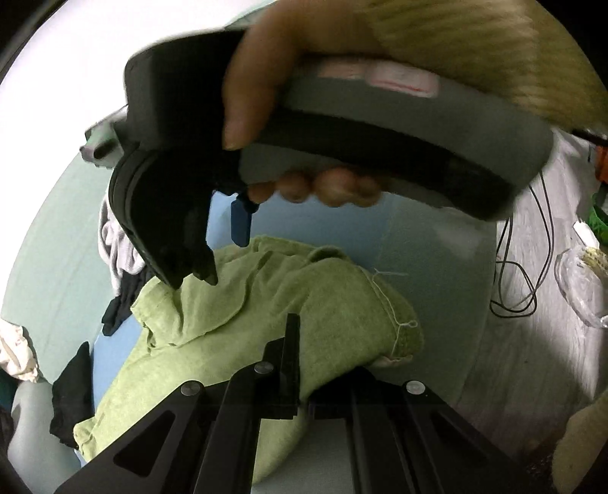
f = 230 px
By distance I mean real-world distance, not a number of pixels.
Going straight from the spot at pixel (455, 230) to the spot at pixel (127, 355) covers 20in.
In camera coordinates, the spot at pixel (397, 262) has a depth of 7in.
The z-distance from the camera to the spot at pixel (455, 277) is 6in.
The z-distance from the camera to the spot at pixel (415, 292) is 6in.
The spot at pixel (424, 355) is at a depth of 5in.
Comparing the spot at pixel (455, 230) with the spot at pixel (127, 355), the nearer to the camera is the spot at pixel (455, 230).
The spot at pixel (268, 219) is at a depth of 12in.
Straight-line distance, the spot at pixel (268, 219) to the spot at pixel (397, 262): 7in.
